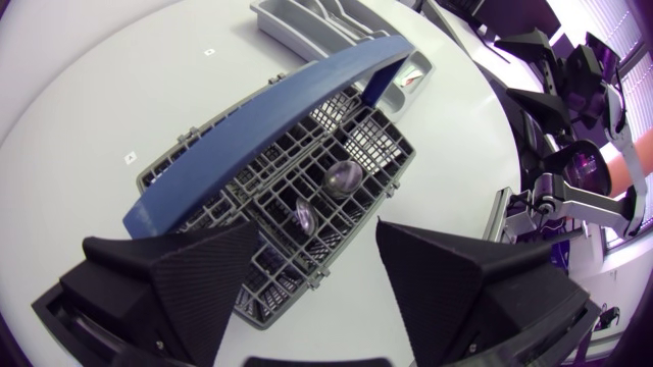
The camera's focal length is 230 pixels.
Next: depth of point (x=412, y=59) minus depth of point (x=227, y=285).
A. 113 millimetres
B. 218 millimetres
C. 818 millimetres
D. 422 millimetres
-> D
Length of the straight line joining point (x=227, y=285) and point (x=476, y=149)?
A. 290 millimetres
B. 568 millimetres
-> B
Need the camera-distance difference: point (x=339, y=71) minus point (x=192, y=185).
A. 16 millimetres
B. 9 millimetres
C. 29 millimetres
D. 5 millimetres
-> C
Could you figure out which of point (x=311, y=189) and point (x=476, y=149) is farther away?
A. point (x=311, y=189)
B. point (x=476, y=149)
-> B
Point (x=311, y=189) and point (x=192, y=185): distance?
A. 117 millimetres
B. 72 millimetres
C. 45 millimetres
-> A
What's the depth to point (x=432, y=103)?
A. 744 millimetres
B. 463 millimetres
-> B
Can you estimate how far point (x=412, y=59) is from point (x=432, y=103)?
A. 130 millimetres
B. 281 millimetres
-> A
